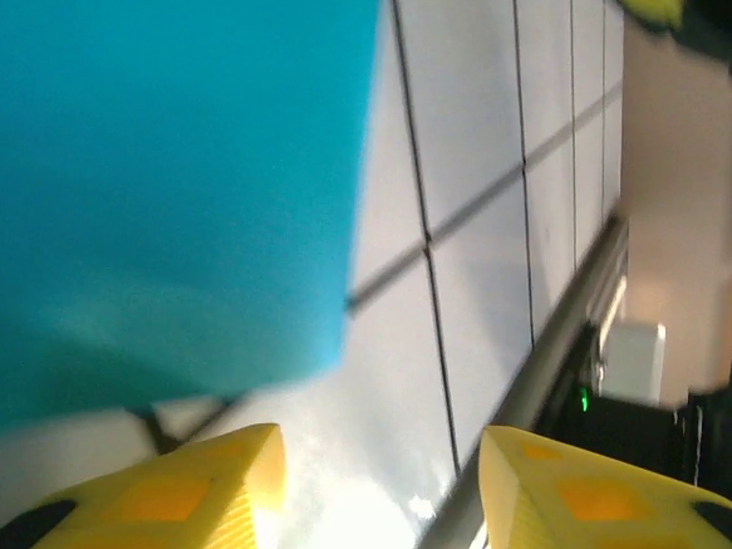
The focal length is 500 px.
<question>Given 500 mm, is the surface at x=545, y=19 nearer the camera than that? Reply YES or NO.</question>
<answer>YES</answer>
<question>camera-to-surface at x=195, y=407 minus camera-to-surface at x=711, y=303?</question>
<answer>Roughly -452 mm</answer>
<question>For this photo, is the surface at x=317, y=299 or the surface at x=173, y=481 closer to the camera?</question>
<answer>The surface at x=173, y=481</answer>
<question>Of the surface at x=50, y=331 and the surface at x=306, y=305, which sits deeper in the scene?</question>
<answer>The surface at x=306, y=305</answer>
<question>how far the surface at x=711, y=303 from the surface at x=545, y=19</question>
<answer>Roughly 451 mm</answer>
